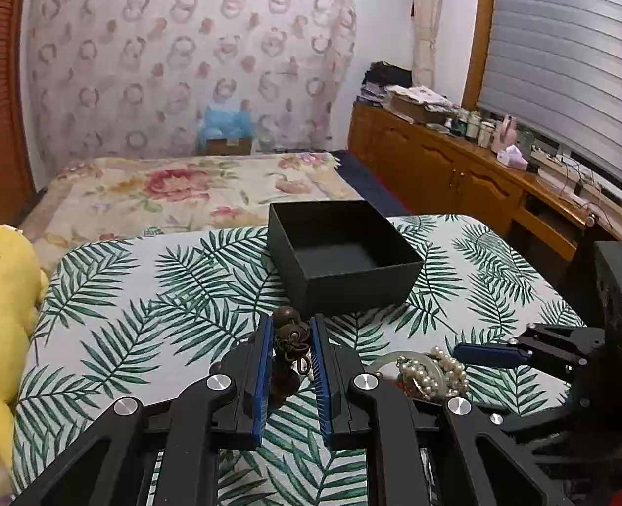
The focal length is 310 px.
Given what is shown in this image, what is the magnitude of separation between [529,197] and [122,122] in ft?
7.763

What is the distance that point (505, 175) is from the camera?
1188 millimetres

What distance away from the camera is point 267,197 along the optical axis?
110.9cm

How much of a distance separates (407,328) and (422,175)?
1602mm

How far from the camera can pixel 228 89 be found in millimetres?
1806

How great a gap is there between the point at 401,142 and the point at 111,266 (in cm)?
187.3

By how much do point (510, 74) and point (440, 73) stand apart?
57.8 cm

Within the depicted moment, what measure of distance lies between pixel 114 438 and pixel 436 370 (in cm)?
22.1

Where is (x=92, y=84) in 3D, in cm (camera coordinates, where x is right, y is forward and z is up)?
(-137.4, 134.7, 107.7)

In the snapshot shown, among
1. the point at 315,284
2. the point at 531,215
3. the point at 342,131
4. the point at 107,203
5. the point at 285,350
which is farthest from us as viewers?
the point at 342,131

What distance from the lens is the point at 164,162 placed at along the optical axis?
121.4 centimetres

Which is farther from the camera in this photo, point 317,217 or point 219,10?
point 219,10

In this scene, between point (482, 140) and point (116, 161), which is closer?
point (116, 161)

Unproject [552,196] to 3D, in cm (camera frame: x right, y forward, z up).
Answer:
(110.4, 104.3, 24.7)

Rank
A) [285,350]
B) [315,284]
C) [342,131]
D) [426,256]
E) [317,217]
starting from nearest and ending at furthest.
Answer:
[285,350] < [315,284] < [317,217] < [426,256] < [342,131]

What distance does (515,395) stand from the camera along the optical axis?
230 millimetres

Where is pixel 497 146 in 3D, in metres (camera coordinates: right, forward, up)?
(1.053, 1.406, 0.584)

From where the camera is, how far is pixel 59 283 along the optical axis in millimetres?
250

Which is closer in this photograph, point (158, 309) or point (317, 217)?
point (158, 309)

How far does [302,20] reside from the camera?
1658 millimetres

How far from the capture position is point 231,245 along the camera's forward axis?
0.356 m

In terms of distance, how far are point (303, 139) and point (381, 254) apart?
78.98 inches

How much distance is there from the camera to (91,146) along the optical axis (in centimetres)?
157.0
